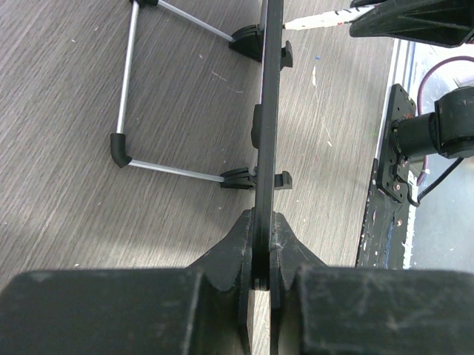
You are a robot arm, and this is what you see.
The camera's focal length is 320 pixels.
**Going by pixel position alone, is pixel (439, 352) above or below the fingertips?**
Below

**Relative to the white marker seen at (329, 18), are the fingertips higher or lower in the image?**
Lower

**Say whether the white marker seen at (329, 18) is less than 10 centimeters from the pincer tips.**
No

